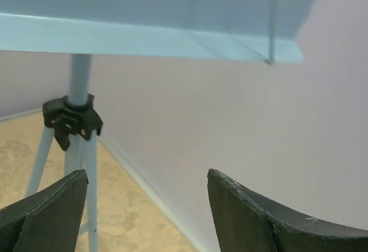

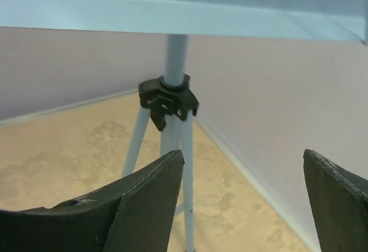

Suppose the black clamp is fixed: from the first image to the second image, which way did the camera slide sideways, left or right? left
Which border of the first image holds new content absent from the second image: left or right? right
